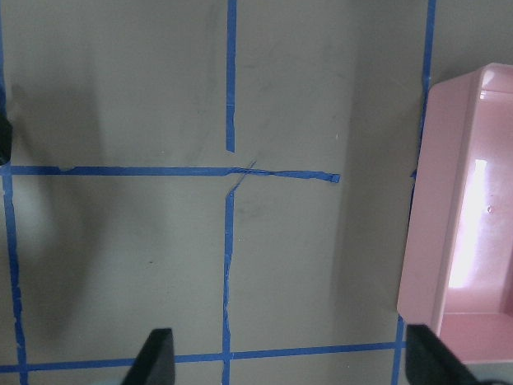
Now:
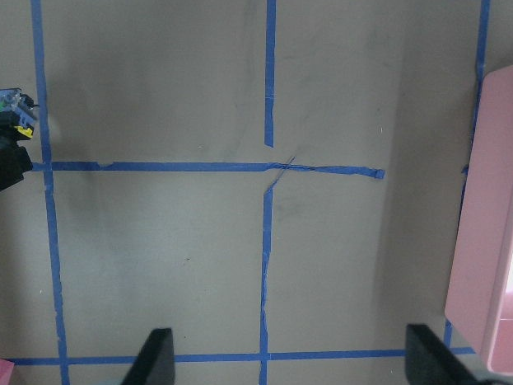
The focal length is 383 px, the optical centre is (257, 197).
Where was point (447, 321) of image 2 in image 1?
[399, 317]
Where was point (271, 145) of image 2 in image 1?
[232, 150]
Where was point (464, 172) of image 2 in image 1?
[413, 176]
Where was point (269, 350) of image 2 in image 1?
[232, 350]
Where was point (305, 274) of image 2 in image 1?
[266, 275]
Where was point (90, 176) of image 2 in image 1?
[50, 180]
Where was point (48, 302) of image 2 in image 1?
[6, 309]
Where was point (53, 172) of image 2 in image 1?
[13, 176]
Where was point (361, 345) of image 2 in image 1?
[320, 342]
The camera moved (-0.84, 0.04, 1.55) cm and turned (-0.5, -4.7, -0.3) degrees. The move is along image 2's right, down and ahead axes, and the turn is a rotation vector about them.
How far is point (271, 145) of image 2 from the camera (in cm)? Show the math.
Match in image 1: (232, 150)
Lens distortion: small
Corrected for the turn = (232, 150) rotated by (0.5, 4.7, 0.3) degrees = (264, 147)
Disparity in x = 264 - 271 = -7 px, too small to triangulate
Depth ~ 42.7 cm
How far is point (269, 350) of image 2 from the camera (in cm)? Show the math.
Match in image 1: (232, 350)
Lens distortion: small
Corrected for the turn = (232, 350) rotated by (0.5, 4.7, 0.3) degrees = (263, 346)
Disparity in x = 263 - 269 = -6 px, too small to triangulate
Depth ~ 47.3 cm
